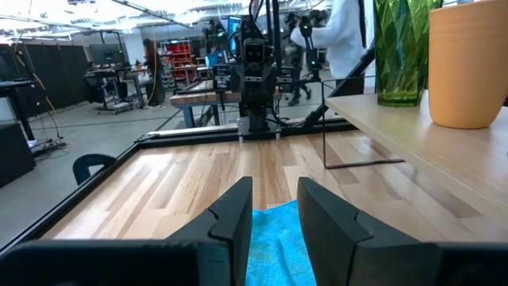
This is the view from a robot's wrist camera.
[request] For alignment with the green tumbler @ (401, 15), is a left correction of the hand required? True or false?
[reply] False
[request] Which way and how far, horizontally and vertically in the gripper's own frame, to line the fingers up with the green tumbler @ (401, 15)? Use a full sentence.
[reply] The in-plane displacement from the gripper axis to the green tumbler @ (401, 15) amounts to 18.9 cm right and 10.4 cm up.
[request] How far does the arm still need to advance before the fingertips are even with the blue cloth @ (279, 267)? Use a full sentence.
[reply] The approach depth from the fingertips to the blue cloth @ (279, 267) is about 13.0 cm.
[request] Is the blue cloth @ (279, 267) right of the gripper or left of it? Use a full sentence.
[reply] In the photo, the blue cloth @ (279, 267) is found to the right of the gripper.
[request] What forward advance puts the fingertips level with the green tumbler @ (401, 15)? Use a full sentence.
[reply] Along the tool axis, the green tumbler @ (401, 15) sits beyond the tool tip by 29.5 cm.
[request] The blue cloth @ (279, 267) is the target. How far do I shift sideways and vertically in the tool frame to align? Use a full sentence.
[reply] In the gripper's own frame, pointing the fingers straight at the blue cloth @ (279, 267) calls for a shift of 1.7 cm right and 17.5 cm down.
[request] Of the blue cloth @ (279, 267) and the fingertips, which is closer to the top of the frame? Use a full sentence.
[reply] The fingertips are closer to the top edge than the blue cloth @ (279, 267).
